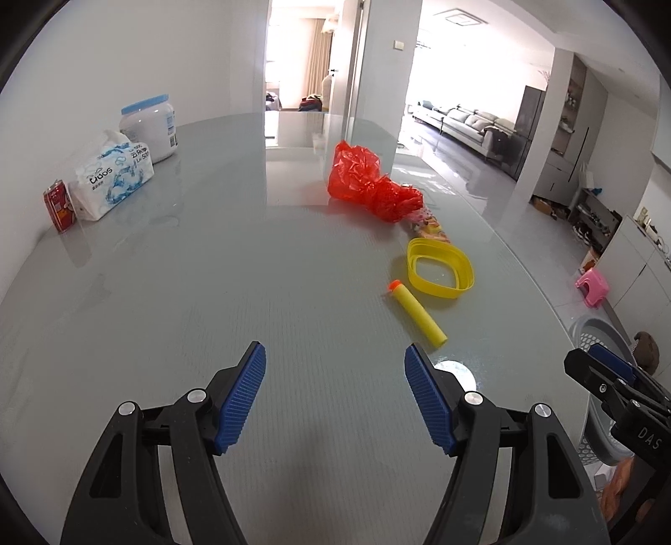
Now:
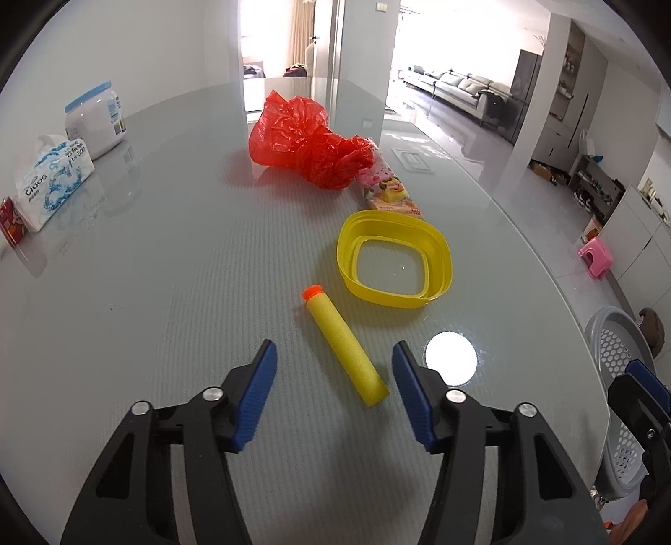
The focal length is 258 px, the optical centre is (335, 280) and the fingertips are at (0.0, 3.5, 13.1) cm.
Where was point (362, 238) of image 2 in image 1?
[416, 256]
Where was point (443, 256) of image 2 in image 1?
[466, 268]
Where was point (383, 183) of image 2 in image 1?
[426, 220]
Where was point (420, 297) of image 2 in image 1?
[455, 292]
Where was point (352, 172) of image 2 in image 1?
[407, 212]
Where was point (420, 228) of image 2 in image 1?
[451, 251]
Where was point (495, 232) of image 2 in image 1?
[499, 262]
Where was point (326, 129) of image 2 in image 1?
[386, 177]
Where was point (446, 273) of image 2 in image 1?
[469, 278]
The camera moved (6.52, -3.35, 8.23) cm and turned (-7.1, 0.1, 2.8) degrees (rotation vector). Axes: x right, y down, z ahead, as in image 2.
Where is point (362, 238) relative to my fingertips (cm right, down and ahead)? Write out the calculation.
Match in image 1: (416, 256)
Lens distortion: too large to triangulate
Depth: about 17.7 cm
Right of the camera = (x - centre x) * depth / focal length = (362 - 335) * 17.7 / 258 = 1.9 cm
Down from the camera = (y - centre y) * depth / focal length = (238 - 280) * 17.7 / 258 = -2.9 cm
Offset = (right, down, depth) - fingertips = (1.9, -2.9, 17.7) - (0.0, 3.5, 13.1) = (1.9, -6.4, 4.6) cm
Between the fingers? no
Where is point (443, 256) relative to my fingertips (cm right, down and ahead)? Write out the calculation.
Match in image 1: (466, 268)
Lens distortion: small
Without the rotation = (466, 268) rotated by (7.1, -0.1, -2.8) degrees = (466, 229)
Disparity in y = 229 - 256 = -27 px
Pixels from centre = 229 - 280 = -51 px
Depth = (focal length * move down - pixels from centre * move ahead) / disparity = (258 * (-3.35) - (-51) * 8.23) / (-27) = (-864.3 - (-419.73)) / (-27) = -444.57 / (-27) = 16.5 cm
Right of the camera: about 7.3 cm
Down from the camera: about -1.7 cm
Offset = (right, down, depth) - fingertips = (7.3, -1.7, 16.5) - (0.0, 3.5, 13.1) = (7.3, -5.2, 3.4) cm
Between the fingers? no
